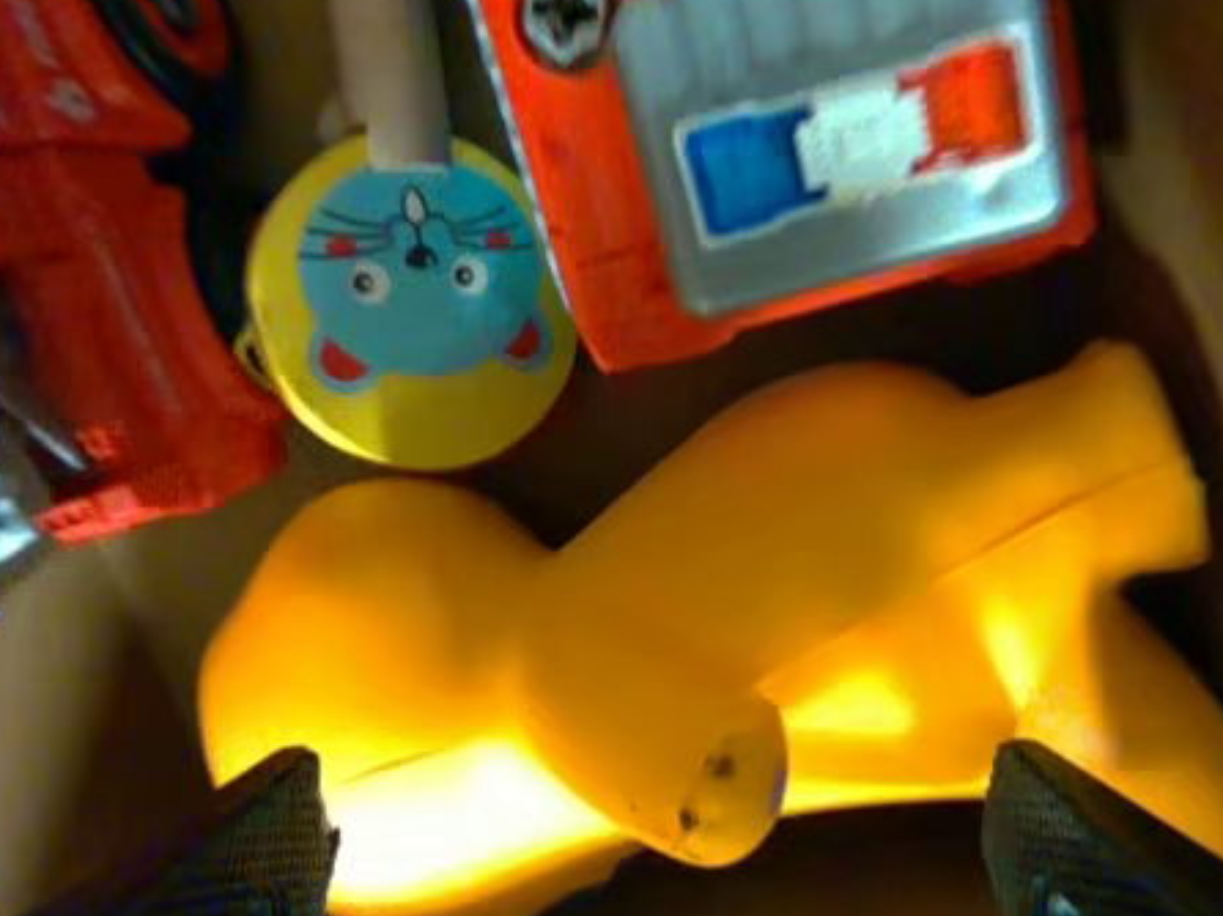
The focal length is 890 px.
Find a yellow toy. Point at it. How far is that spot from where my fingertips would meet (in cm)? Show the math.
Where the fingertips would meet: pixel (656, 791), depth ~ 9.5 cm
Yellow toy: pixel (832, 607), depth ~ 9.8 cm
Ahead = object depth - fingertip depth = 9.8 - 9.5 = 0.3 cm
Right of the fingertips ~ 1.9 cm
Down from the fingertips ~ -1.9 cm
Distance = sqrt(ahead**2 + right**2 + down**2) = sqrt(0.3**2 + 1.9**2 + (-1.9)**2) = 2.7 cm
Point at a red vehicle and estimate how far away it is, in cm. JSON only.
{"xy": [39, 75], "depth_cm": 10.6}
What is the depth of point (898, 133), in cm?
6.4
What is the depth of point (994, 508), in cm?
9.7
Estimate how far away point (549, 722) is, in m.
0.102
